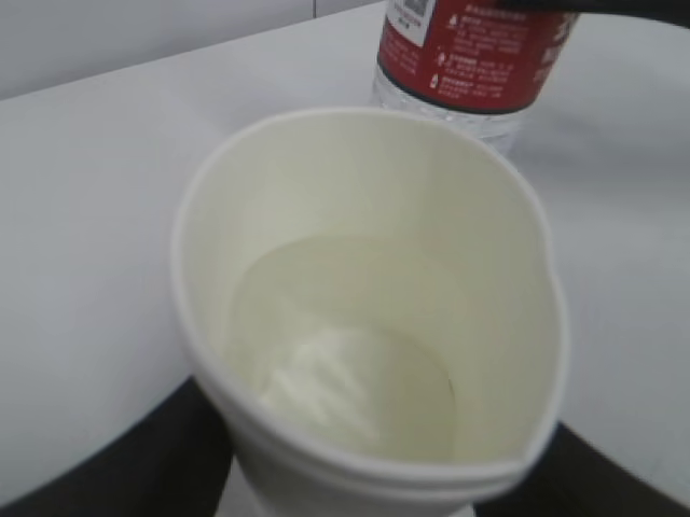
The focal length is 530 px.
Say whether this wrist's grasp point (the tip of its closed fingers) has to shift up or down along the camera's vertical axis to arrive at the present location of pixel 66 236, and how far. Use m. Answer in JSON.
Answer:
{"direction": "up", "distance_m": 0.034}

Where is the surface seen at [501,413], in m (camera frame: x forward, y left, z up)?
(0.097, -0.028, -0.031)

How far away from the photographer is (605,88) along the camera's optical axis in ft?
1.391

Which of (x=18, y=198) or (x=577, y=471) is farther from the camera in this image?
(x=18, y=198)

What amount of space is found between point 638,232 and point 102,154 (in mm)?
300

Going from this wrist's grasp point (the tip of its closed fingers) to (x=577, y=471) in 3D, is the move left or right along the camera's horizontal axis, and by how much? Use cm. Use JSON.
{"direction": "right", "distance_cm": 3.1}

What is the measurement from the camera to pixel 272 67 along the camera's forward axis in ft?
1.369

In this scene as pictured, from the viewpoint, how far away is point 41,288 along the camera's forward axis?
8.85 inches

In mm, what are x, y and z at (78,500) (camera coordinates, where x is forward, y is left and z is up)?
(67, 34, -33)

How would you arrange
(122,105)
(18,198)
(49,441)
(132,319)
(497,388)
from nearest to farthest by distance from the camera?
(497,388), (49,441), (132,319), (18,198), (122,105)

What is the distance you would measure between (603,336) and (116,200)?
240 mm

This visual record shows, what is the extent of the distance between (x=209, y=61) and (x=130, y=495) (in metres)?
0.394

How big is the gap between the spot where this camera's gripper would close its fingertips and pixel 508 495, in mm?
41

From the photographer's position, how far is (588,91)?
42.0 cm

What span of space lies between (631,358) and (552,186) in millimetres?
124

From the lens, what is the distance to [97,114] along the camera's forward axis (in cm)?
34.0

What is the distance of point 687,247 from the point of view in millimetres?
280

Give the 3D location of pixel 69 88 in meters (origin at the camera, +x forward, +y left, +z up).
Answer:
(0.363, 0.187, 0.103)

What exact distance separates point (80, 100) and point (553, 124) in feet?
1.054

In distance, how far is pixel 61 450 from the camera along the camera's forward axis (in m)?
0.172

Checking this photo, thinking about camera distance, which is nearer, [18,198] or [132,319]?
[132,319]

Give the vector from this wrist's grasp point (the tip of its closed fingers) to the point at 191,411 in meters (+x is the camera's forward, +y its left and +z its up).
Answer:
(-0.027, 0.029, 0.002)

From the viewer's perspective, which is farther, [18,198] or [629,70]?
[629,70]

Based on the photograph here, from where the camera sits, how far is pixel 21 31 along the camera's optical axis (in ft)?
1.238

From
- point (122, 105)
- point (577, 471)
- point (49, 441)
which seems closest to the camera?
point (577, 471)

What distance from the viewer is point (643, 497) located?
0.234ft

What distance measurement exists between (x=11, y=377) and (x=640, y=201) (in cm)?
32.0
